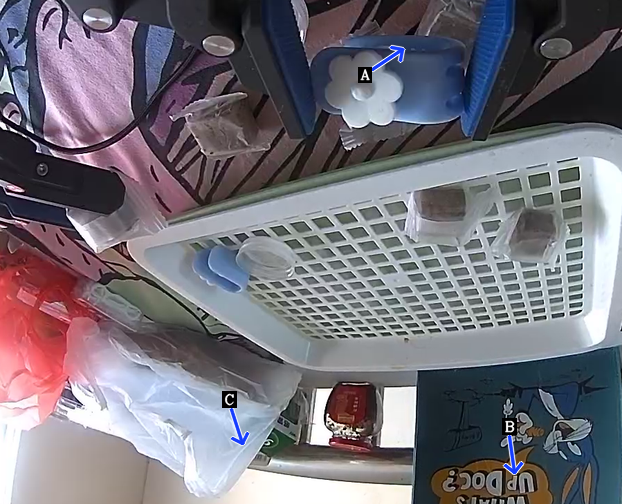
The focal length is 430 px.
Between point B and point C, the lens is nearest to point B.
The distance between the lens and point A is 98 mm.
